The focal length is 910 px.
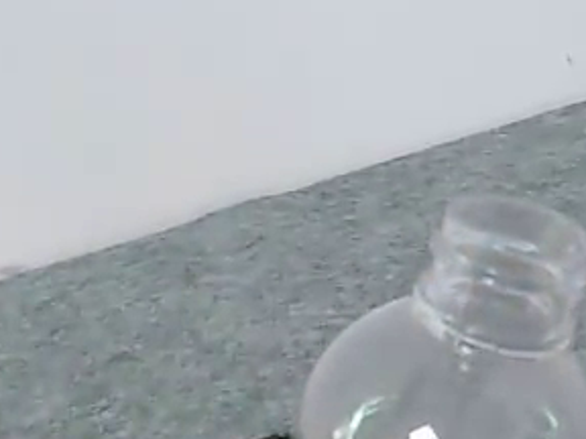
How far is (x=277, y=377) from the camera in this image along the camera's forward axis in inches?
15.13

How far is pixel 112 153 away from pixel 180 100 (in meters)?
0.043

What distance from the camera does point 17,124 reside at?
0.464m

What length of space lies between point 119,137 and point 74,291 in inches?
3.14

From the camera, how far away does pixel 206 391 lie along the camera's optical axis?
38.7 centimetres

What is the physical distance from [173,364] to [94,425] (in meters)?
0.042

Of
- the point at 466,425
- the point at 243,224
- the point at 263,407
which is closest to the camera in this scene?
the point at 466,425

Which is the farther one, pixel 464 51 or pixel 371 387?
pixel 464 51

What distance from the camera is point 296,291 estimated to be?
43.2 cm

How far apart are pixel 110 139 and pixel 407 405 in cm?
37.2

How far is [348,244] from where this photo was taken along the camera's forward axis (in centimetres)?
45.6

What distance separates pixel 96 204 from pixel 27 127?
0.171 feet

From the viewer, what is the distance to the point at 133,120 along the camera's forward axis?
47.7cm

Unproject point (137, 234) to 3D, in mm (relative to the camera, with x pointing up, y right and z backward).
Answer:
(-9, -82, -506)

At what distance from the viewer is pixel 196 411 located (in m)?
0.379

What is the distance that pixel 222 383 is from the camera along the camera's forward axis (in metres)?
0.390

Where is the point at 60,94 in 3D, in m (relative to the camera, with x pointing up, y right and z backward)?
(0.059, -0.109, -0.462)

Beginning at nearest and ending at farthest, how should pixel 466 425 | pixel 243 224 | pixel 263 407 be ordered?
pixel 466 425, pixel 263 407, pixel 243 224

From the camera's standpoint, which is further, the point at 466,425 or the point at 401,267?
the point at 401,267

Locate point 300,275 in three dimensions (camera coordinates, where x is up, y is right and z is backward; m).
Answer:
(-0.027, 0.003, -0.442)

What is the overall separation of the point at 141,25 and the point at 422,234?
166 mm

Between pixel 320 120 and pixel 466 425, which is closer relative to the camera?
pixel 466 425

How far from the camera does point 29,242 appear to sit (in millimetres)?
494
